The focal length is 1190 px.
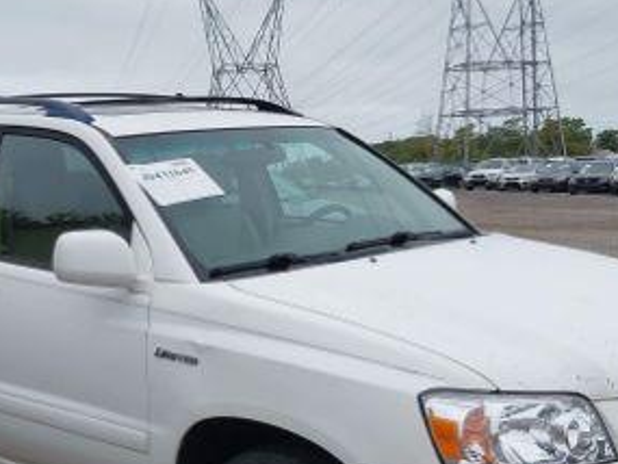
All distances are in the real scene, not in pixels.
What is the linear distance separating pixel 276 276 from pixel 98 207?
2.51 feet

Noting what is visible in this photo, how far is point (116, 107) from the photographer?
15.4ft

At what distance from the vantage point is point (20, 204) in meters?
4.41

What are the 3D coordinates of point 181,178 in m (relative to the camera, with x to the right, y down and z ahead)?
(-0.44, -0.18, 4.06)

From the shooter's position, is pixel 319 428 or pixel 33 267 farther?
pixel 33 267

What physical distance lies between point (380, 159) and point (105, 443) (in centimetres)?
184

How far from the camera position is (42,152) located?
4386 millimetres

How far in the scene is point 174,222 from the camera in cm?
388

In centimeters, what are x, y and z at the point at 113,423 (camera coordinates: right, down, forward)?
(-64, 63, 383)

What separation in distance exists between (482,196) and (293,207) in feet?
152

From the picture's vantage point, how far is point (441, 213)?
190 inches

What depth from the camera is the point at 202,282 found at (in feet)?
12.0

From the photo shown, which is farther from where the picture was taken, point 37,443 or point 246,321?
point 37,443

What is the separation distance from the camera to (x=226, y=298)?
354 cm

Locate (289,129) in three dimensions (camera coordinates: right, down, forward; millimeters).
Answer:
(-81, -414, 4807)

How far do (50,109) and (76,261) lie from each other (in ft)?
3.20

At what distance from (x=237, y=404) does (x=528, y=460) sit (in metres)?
0.86

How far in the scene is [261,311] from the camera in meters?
3.44

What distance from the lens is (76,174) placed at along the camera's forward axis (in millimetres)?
4201

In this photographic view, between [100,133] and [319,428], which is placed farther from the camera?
[100,133]

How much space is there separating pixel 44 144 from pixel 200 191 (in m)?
0.72
